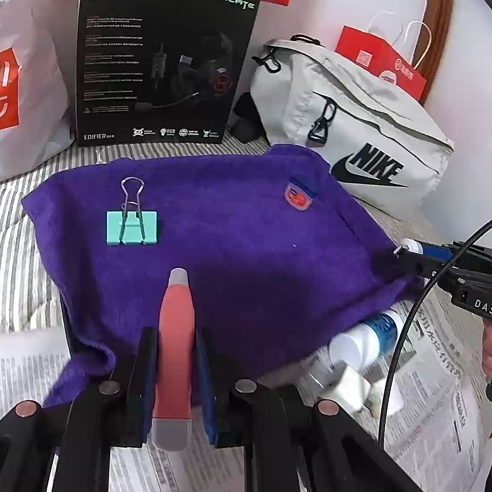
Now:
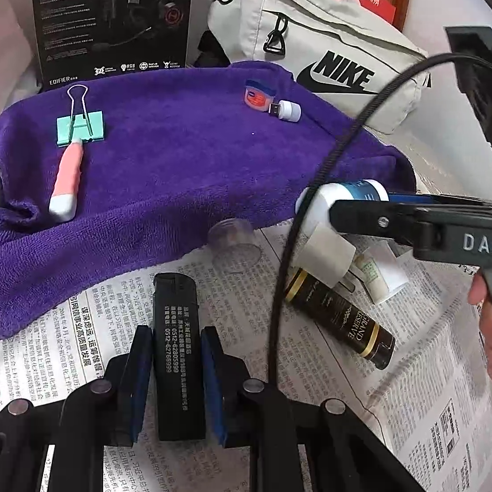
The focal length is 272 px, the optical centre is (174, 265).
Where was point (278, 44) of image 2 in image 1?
[321, 132]
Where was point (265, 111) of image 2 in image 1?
[304, 211]
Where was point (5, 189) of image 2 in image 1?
[70, 318]
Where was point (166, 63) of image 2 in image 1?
[206, 132]
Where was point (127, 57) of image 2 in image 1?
[169, 121]
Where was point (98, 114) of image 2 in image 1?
[153, 214]
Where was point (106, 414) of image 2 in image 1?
on the gripper
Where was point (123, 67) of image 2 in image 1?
[162, 131]
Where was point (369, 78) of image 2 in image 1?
[397, 171]
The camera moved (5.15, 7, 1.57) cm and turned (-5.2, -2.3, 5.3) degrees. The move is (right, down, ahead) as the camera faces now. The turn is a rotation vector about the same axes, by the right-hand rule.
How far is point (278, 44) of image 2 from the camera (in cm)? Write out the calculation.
In image 1: (321, 132)
Lens distortion: too large to triangulate
Depth ≈ 25.1 cm
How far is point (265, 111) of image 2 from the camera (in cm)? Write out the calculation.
In image 1: (304, 211)
Lens distortion: too large to triangulate
Depth ≈ 26.1 cm
